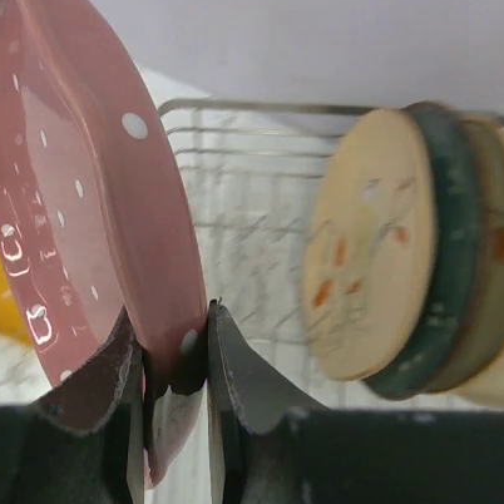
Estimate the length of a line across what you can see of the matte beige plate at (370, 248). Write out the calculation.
Real size ≈ 18.5 cm
Opposite edges: (342, 379), (401, 112)
Apparent size = √((401 − 342)² + (379 − 112)²) = 273 px
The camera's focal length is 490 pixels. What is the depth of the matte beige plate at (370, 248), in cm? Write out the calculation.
Depth = focal length × real size / apparent size = 490 × 18.5 / 273 = 33.2 cm
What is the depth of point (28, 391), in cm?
45.2
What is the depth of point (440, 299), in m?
0.276
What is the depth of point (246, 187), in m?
0.516
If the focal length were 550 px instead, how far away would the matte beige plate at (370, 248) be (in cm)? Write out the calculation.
Depth = focal length × real size / apparent size = 550 × 18.5 / 273 = 37.3 cm
